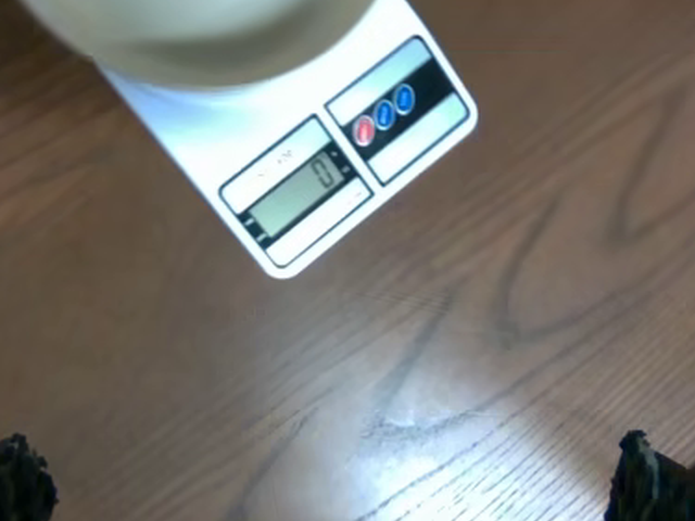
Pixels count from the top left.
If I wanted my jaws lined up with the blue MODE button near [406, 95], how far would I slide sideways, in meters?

0.039 m right

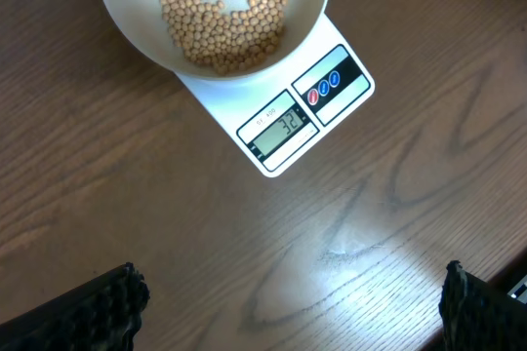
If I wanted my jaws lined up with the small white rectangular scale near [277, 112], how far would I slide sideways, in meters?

0.018 m left

